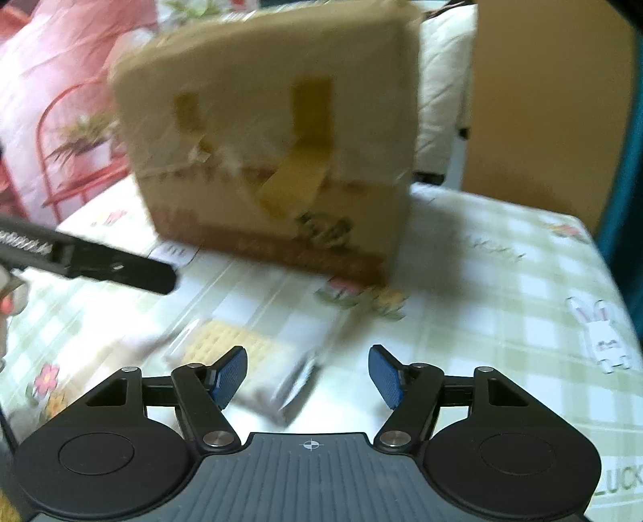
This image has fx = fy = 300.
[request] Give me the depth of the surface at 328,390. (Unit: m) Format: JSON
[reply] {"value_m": 0.195}
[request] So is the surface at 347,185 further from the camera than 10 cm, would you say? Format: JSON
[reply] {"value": true}
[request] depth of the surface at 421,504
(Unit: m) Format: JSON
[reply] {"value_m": 0.037}
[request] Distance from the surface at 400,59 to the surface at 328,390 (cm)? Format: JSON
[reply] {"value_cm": 22.2}
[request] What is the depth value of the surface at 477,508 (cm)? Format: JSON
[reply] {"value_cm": 3.3}
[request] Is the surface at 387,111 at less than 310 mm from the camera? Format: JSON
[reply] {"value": true}
